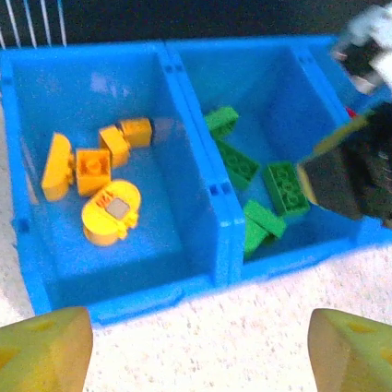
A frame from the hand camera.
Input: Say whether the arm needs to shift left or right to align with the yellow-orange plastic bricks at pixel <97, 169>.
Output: Left
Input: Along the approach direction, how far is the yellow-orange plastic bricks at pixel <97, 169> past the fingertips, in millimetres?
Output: Around 262 mm
